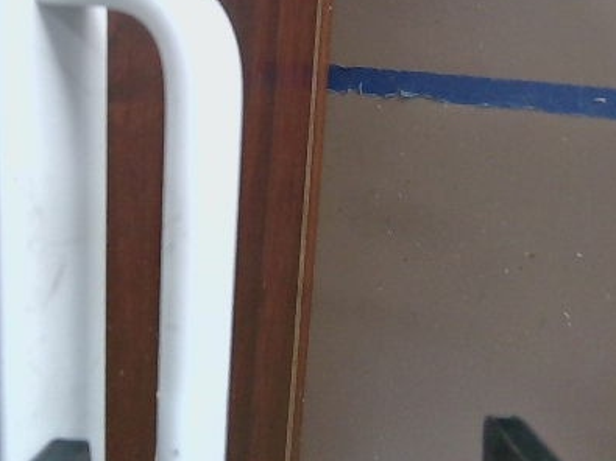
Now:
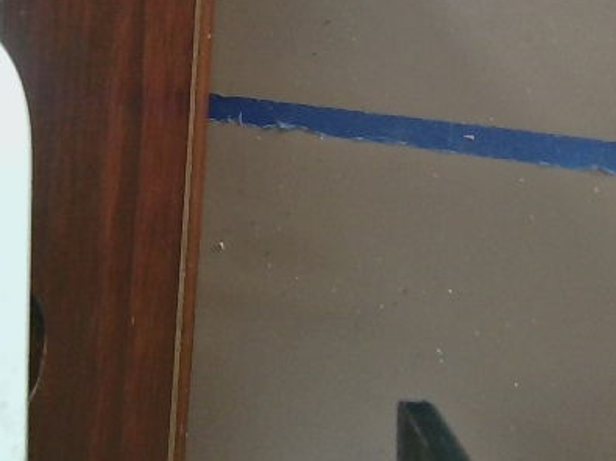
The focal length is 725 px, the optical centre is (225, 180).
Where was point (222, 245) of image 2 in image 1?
[341, 213]
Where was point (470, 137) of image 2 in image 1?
[601, 100]
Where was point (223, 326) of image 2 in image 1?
[342, 293]
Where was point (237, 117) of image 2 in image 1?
[357, 87]
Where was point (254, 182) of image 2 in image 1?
[375, 151]
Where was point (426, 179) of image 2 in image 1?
[554, 144]
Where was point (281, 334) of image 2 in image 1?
[401, 300]
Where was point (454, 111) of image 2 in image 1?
[585, 74]
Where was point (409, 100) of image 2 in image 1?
[537, 65]
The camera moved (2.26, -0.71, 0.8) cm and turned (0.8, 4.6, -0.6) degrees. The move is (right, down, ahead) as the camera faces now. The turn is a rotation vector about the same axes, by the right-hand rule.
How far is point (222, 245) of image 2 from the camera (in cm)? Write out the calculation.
In image 1: (341, 213)
Lens distortion: small
Corrected for the turn = (341, 213) rotated by (-0.8, -4.6, 0.6) degrees = (282, 224)
Parallax in x = 282 - 222 = 60 px
Pixels from centre = 282 - 225 = 57 px
Depth = (focal length * move right - pixels from centre * move ahead) / parallax = (725 * 2.26 - 57 * 0.8) / 60 = (1638.5 - 45.6) / 60 = 1592.9 / 60 = 26.5 cm
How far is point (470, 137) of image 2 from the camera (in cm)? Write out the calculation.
In image 1: (601, 100)
Lens distortion: small
Corrected for the turn = (601, 100) rotated by (-0.8, -4.6, 0.6) degrees = (530, 116)
Parallax in x = 530 - 470 = 60 px
Pixels from centre = 530 - 225 = 305 px
Depth = (focal length * move right - pixels from centre * move ahead) / parallax = (725 * 2.26 - 305 * 0.8) / 60 = (1638.5 - 244) / 60 = 1394.5 / 60 = 23.2 cm
